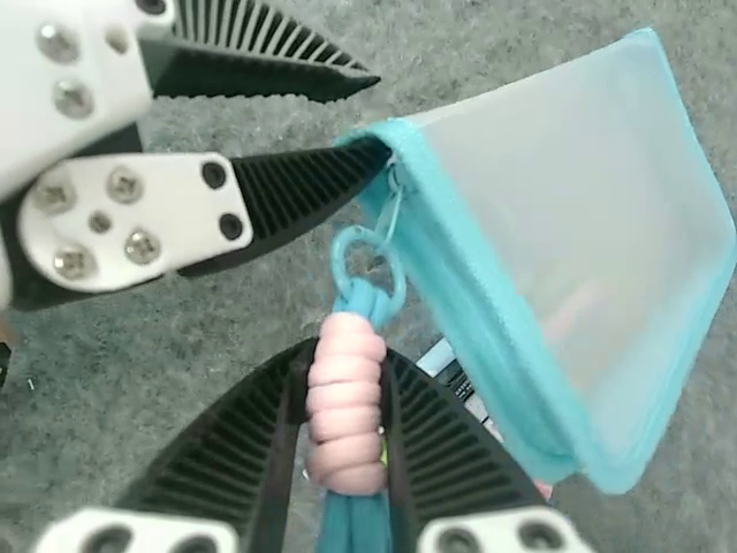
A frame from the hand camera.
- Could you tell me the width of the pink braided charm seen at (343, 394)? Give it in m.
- 0.016 m
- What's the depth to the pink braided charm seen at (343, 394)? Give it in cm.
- 10.9 cm
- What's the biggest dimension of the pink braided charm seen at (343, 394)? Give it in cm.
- 3.9 cm
